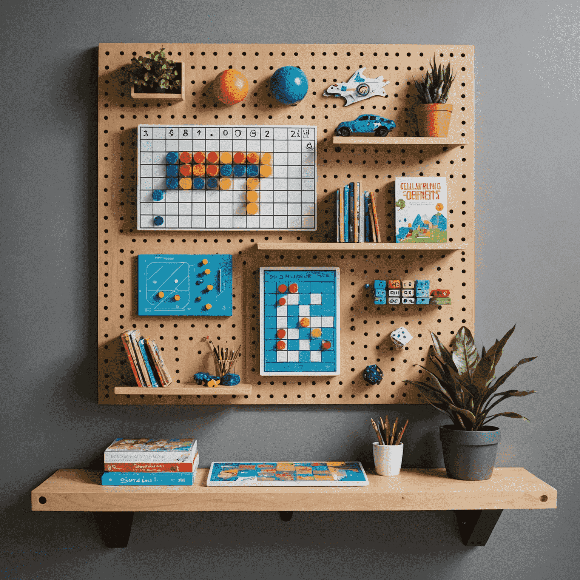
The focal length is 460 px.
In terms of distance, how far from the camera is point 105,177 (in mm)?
1725

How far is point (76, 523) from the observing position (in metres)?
1.74

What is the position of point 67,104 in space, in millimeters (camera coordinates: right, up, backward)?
(-839, 700, -1745)

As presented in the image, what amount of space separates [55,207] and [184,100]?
63 cm

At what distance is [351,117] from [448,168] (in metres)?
0.41

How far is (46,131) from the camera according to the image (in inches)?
68.7

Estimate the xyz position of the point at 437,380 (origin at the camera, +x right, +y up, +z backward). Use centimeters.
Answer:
(51, -31, -159)

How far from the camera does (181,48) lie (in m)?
1.72

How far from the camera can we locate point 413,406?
1761 millimetres

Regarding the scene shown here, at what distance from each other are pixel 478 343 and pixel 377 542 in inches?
33.2

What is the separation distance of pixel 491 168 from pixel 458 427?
0.98 m

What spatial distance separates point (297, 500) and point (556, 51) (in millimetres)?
1897

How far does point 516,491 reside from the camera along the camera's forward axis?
1.49m

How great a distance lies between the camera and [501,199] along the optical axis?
1780 mm

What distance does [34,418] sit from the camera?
5.72 ft

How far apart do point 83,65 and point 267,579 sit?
2.05m

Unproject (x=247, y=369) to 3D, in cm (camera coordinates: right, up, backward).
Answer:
(-16, -30, -173)

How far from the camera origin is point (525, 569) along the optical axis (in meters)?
1.75
